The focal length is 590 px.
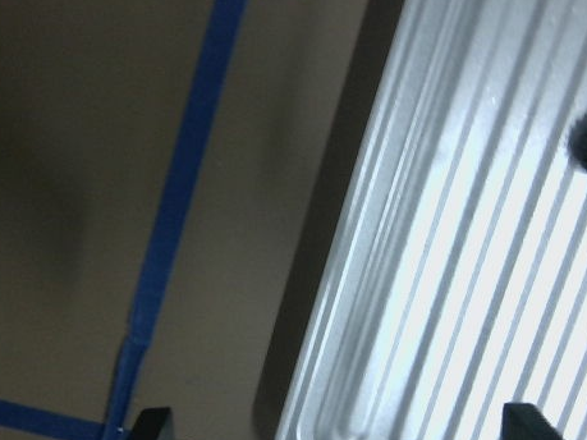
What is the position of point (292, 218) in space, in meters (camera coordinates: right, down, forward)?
(0.000, -0.001, 0.201)

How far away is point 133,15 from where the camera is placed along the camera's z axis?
0.605 ft

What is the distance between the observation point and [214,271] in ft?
0.671

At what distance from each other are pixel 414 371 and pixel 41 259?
136 mm

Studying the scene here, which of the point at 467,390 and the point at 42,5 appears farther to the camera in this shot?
the point at 467,390

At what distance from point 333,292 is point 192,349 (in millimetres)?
54

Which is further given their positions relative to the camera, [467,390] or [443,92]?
[467,390]

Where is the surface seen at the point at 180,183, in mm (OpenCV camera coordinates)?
(-38, -12, 197)

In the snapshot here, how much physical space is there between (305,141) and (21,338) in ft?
0.392

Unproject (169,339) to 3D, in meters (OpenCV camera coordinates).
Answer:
(-0.044, 0.042, 0.209)

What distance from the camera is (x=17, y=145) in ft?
0.630

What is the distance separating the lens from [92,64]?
18.7cm

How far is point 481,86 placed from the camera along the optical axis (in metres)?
0.192

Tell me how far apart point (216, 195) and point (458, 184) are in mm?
82

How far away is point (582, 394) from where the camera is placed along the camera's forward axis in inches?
8.60

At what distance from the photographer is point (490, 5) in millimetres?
187

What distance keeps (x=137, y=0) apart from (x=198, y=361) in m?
0.123

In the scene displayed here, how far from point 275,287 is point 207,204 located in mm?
37

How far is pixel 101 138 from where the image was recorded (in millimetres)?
193

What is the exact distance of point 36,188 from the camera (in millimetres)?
195

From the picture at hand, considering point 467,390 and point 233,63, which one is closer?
point 233,63
